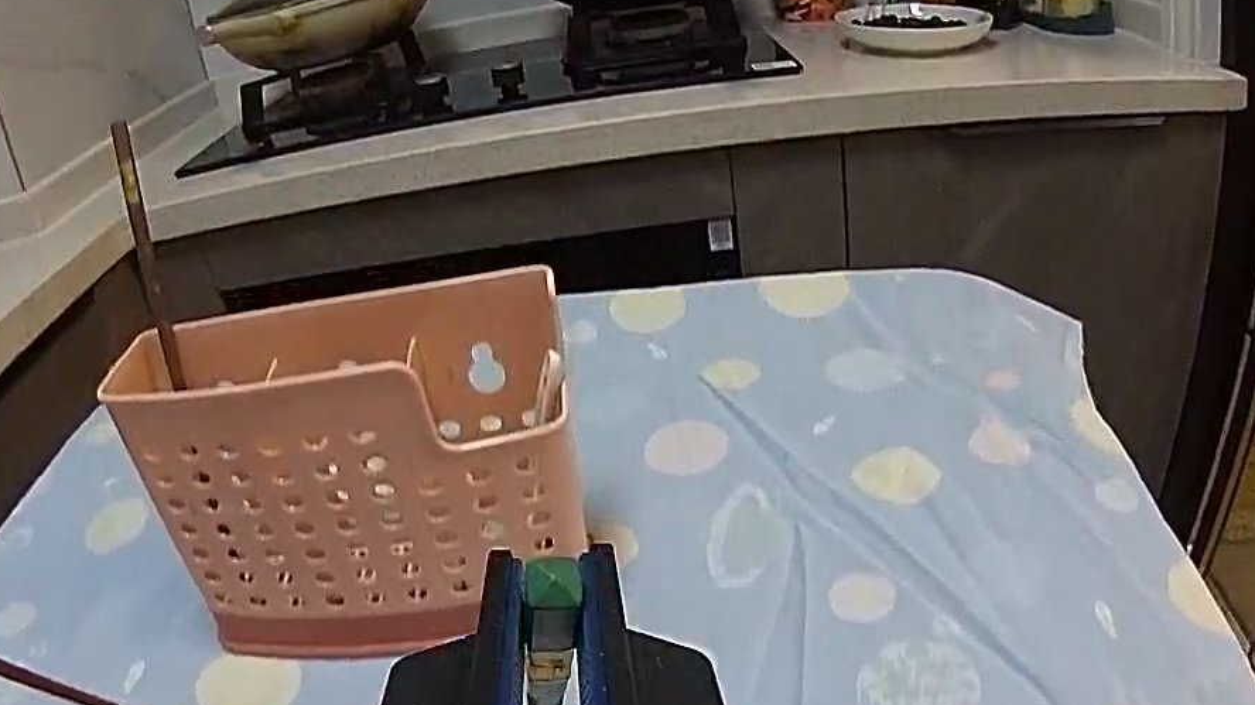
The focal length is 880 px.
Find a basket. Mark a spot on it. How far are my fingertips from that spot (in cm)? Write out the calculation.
Where the fingertips would meet: pixel (561, 605), depth: about 12.9 cm
Basket: pixel (339, 462), depth: about 32.5 cm
Ahead = object depth - fingertip depth = 32.5 - 12.9 = 19.6 cm
Right of the fingertips: about -8.2 cm
Down from the fingertips: about 0.1 cm
Distance = sqrt(ahead^2 + right^2 + down^2) = sqrt(19.6^2 + (-8.2)^2 + 0.1^2) = 21.2 cm
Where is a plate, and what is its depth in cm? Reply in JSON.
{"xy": [929, 28], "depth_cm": 88.3}
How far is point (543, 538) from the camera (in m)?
0.354
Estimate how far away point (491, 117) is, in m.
0.937
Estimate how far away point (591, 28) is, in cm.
108.1
